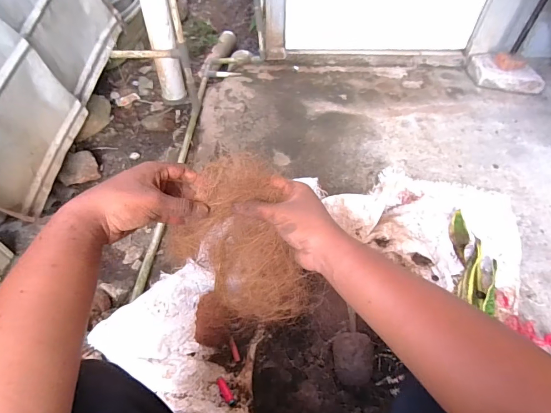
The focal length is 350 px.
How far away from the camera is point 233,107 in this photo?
1.302 m

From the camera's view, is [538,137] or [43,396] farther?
[538,137]

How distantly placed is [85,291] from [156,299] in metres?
0.508

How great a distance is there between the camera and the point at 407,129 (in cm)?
124.1

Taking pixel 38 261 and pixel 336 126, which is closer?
pixel 38 261

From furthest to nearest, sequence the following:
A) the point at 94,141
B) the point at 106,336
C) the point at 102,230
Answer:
the point at 94,141
the point at 106,336
the point at 102,230

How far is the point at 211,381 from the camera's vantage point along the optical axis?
0.727 m

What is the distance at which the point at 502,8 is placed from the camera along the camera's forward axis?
132.4 cm

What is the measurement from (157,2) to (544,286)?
1.297 meters

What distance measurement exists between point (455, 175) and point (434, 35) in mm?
721

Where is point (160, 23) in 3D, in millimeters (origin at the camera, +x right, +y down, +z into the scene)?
(-359, -571, 1094)

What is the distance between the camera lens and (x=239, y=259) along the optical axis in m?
0.425

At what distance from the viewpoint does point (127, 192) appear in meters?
0.366

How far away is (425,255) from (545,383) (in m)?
0.668

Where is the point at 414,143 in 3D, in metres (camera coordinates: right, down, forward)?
(0.470, -0.213, 1.187)

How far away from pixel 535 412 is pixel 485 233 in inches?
30.62

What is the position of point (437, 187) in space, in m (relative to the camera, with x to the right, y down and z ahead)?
(0.487, -0.057, 1.054)

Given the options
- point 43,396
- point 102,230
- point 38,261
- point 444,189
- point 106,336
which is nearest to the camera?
point 43,396

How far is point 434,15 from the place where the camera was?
143.7cm

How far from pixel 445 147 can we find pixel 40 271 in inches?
47.49

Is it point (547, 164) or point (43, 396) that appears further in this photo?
point (547, 164)

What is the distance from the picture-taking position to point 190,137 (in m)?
1.172

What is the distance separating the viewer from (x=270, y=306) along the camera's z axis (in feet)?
1.479
